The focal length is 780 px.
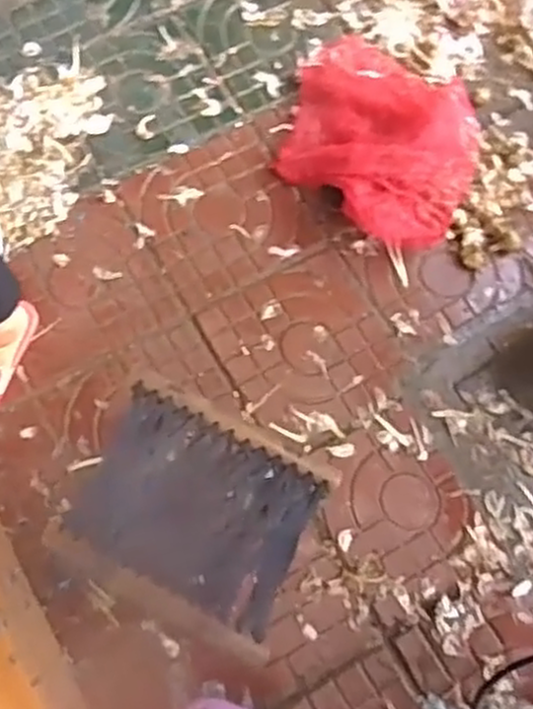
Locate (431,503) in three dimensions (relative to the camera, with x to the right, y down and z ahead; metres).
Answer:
(0.257, 0.237, 1.304)

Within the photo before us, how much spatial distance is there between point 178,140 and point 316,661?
3.000 feet

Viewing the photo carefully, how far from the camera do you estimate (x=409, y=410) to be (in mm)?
1332

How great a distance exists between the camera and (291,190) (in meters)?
1.427

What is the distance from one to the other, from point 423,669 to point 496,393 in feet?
1.495

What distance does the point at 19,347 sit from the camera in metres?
1.243

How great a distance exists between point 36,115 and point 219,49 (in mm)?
373

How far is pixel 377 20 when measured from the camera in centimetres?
152.7

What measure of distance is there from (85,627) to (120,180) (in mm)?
759

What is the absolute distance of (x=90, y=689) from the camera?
44.63 inches

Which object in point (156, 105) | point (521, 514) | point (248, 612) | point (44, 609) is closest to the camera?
point (248, 612)

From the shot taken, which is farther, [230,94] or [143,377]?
[230,94]

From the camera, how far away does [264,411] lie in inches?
51.36

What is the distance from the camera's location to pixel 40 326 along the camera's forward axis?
1283 millimetres

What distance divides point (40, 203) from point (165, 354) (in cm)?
35.6

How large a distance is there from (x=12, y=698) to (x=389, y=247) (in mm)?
942

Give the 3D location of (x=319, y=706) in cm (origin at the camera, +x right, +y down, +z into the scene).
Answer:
(7.1, 51.3, 117.7)

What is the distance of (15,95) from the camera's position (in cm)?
139.7

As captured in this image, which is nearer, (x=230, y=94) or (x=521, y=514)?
(x=521, y=514)

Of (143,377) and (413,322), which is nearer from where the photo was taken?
(143,377)

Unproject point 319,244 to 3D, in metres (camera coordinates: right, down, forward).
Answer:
(0.087, -0.195, 1.394)

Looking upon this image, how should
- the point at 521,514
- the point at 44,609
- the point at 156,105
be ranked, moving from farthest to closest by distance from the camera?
1. the point at 156,105
2. the point at 521,514
3. the point at 44,609

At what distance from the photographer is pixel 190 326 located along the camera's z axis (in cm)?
133.9
